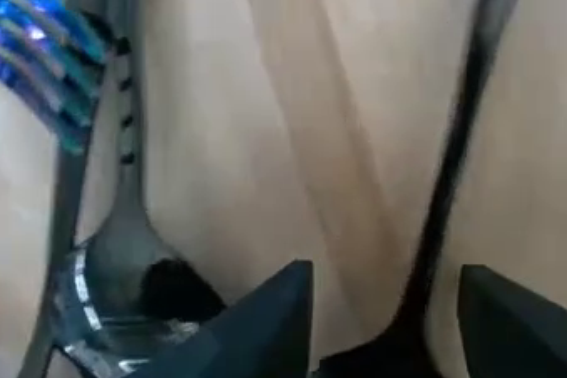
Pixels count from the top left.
Input: Suppose the wrist-camera picture is spun 180 degrees. Of the handle near x=484, y=42 or the dark utensil near x=459, y=141, which ends up closer to the image's top?
a: the handle
b: the dark utensil
Output: b
Input: Taking min over x of the image's centre point and the handle near x=484, y=42, which would be picked, the object or the centre?
a: the object
b: the centre
Output: b
